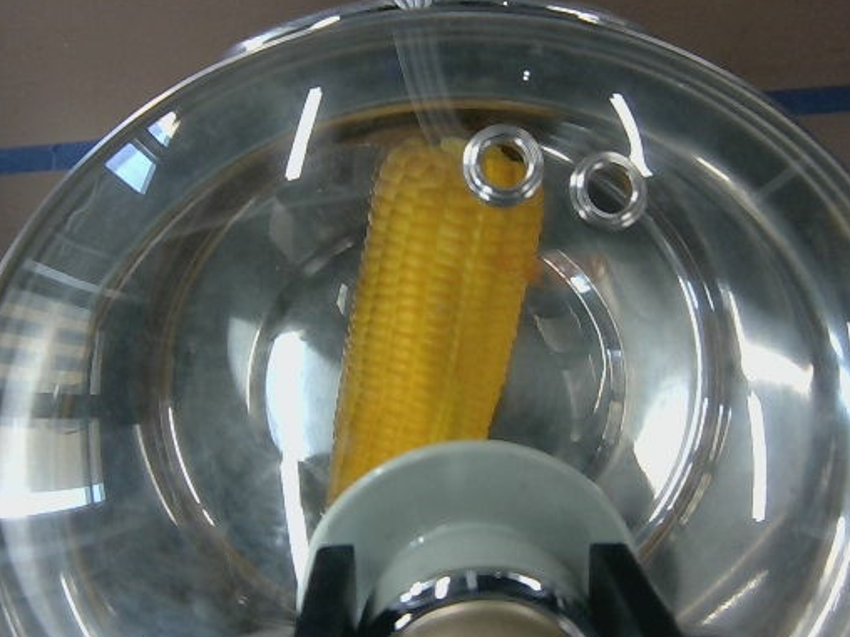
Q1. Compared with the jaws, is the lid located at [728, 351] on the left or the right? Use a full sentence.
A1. The lateral correction needed for the lid located at [728, 351] is to the right.

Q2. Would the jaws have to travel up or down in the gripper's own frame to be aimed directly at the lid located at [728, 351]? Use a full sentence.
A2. In the gripper's frame, the vertical direction toward the lid located at [728, 351] is up.

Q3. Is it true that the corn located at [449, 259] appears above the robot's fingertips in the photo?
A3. Yes.

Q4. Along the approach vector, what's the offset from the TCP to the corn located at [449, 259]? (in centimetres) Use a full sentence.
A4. The approach-axis offset between the TCP and the corn located at [449, 259] is 6.0 cm.

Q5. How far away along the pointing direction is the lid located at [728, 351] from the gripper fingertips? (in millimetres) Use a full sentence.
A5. Moving straight along its axis, the tool tip reaches the level of the lid located at [728, 351] after 86 mm.

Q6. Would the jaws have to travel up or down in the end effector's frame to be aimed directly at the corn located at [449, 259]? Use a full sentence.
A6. For pointing at the corn located at [449, 259], the required vertical shift in gripper coordinates is up.

